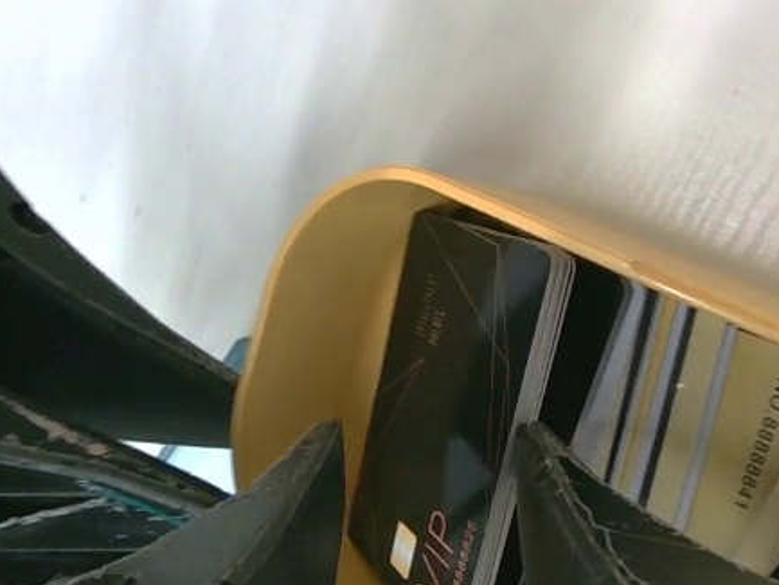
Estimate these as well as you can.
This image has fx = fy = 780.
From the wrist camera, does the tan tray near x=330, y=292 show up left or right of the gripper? Left, I think.
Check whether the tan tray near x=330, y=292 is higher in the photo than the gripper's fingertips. Yes.
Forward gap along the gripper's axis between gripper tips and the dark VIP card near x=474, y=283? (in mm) 27 mm more.
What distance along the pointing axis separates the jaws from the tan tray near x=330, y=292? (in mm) 43 mm.
